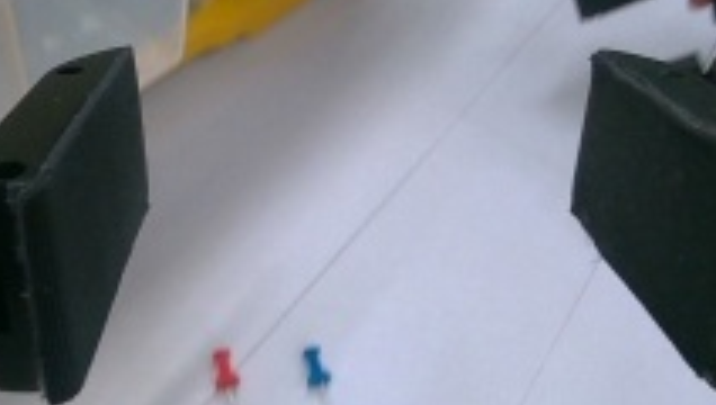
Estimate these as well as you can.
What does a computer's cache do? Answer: It keeps frequently used data close at hand so it can be accessed faster.
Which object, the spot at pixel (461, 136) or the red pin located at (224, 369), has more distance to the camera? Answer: The spot at pixel (461, 136).
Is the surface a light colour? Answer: Yes, the surface is whitish.
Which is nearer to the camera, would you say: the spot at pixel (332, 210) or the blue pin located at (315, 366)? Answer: The blue pin located at (315, 366).
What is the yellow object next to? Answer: It is next to a translucent, pale container at the top left.
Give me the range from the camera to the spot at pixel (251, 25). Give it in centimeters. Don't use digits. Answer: Thirty-seven centimetres.
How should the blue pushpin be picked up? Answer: Grip it gently by its plastic head and keep clear of the sharp point.
